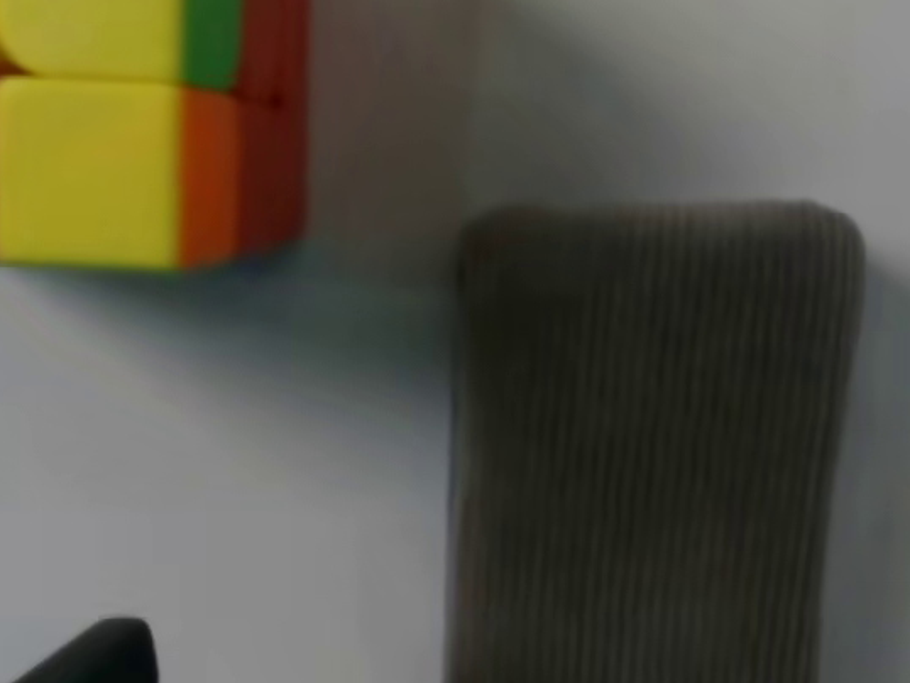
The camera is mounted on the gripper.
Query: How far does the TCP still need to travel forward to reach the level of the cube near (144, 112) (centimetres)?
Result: That'd be 1.5 centimetres.
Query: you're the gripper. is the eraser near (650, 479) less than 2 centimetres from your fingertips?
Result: Nope.
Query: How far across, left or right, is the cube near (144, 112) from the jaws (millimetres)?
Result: 43 millimetres to the left, approximately.
